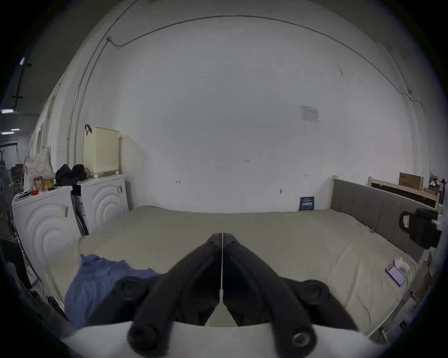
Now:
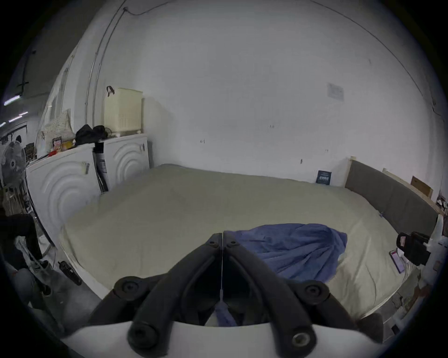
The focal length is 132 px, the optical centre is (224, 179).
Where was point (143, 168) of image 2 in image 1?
[122, 210]
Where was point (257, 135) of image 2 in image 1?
[232, 172]
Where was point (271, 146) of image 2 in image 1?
[248, 181]
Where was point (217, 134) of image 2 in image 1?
[192, 174]
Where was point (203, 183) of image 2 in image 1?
[178, 228]
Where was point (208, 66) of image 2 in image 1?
[180, 104]
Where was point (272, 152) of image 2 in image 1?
[250, 187]
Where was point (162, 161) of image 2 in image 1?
[140, 203]
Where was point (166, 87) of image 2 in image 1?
[141, 126]
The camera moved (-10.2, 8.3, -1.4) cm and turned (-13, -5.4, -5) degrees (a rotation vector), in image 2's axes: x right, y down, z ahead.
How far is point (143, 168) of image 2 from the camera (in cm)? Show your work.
Match in image 1: (122, 210)
Lens distortion: too large to triangulate
Estimated depth ≈ 119.1 cm
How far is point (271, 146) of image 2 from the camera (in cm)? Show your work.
Match in image 1: (248, 181)
Lens distortion: small
With the camera's turn undone = (248, 181) rotated by (13, 5.4, 5) degrees = (263, 153)
Shift in x = 263 − 271 = -8 px, too small to triangulate
Estimated depth ≈ 114.3 cm
